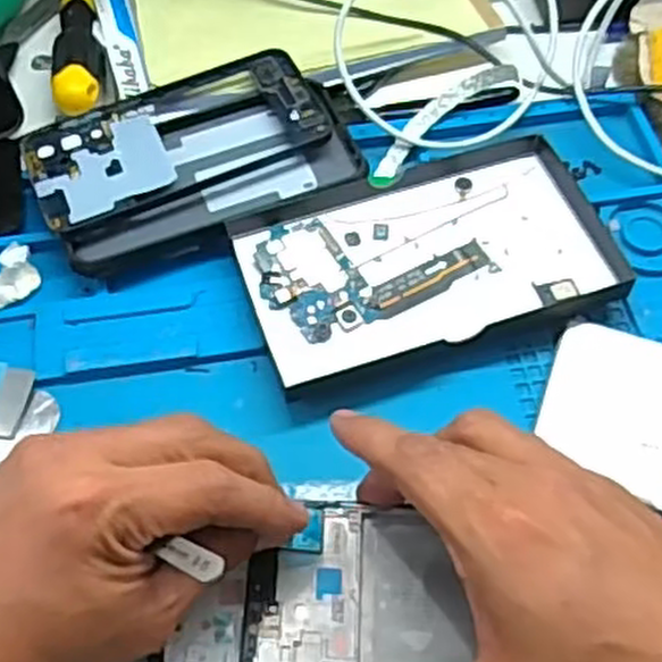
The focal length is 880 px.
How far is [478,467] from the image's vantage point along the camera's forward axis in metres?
0.309

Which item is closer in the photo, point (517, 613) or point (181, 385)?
point (517, 613)

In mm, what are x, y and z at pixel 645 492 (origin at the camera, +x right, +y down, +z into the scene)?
(135, 69, 391)

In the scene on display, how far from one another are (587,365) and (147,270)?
22.5 cm

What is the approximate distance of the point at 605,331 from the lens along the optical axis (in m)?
0.431

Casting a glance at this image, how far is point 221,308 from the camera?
439mm

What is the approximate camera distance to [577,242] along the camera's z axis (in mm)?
452

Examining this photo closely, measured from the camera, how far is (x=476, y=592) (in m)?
0.291

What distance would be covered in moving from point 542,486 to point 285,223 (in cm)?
21.3

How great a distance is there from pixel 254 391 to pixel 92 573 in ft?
0.493

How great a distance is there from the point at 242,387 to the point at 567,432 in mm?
152

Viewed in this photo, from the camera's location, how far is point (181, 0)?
0.552 metres

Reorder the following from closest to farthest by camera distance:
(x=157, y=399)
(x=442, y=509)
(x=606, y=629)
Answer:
(x=606, y=629), (x=442, y=509), (x=157, y=399)

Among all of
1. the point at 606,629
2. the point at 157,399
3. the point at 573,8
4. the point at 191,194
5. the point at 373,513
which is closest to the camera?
the point at 606,629

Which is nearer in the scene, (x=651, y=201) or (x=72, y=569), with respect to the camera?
(x=72, y=569)

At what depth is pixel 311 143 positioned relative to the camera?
0.475 m

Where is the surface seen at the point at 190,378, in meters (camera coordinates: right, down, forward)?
(-0.069, 0.023, 0.425)

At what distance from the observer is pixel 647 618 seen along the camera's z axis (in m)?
0.270

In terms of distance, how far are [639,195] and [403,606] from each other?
0.259 m

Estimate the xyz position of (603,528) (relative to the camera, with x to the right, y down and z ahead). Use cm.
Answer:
(8.6, 6.2, 28.8)

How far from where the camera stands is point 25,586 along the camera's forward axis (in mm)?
284

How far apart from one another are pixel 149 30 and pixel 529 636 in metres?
0.417
